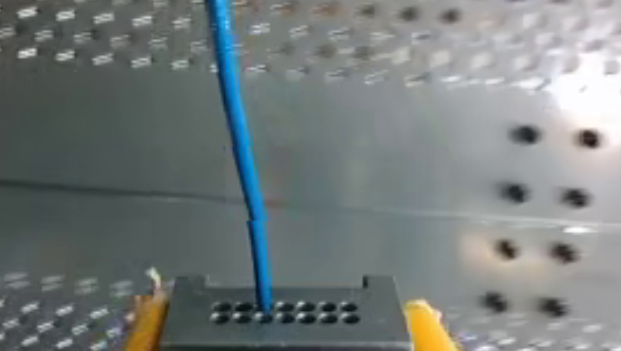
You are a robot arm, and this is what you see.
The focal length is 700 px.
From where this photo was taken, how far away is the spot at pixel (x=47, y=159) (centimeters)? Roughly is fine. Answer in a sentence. The distance between the lens and the spot at pixel (x=47, y=159) is 37 cm.
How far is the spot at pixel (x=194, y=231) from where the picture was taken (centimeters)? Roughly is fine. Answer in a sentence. The spot at pixel (x=194, y=231) sits 38 cm from the camera.
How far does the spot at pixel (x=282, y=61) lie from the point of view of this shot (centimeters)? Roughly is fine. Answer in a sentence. The spot at pixel (x=282, y=61) lies at roughly 36 cm from the camera.
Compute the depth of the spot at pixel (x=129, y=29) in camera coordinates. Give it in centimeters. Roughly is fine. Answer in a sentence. From the lens, the spot at pixel (x=129, y=29) is about 36 cm away.
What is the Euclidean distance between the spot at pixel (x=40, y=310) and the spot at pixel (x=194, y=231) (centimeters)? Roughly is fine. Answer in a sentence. From the spot at pixel (x=40, y=310) to the spot at pixel (x=194, y=231) it is 10 cm.
